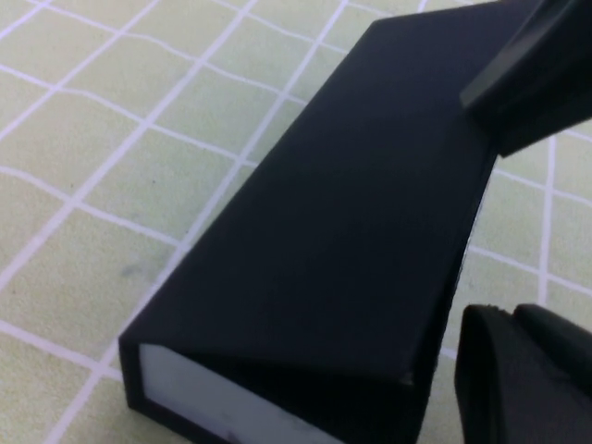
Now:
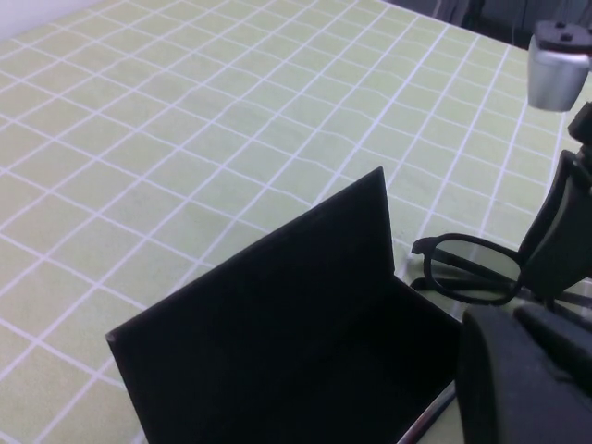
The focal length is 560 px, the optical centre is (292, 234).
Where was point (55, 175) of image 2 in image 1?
out of view
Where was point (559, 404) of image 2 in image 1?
on the gripper
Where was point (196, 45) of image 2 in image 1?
out of view
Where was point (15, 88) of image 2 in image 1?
out of view
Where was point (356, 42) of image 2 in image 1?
out of view
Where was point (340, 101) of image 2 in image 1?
out of view
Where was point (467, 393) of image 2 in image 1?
on the gripper
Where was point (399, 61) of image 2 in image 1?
out of view
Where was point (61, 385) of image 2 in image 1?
out of view
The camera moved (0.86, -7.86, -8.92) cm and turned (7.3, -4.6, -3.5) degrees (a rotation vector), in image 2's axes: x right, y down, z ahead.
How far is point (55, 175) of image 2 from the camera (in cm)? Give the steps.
In image 1: out of view, so can't triangulate
Depth by eye ≈ 39.2 cm
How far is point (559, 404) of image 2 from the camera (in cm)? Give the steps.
In image 1: it moves with the camera, so can't triangulate
Depth by eye ≈ 7.6 cm
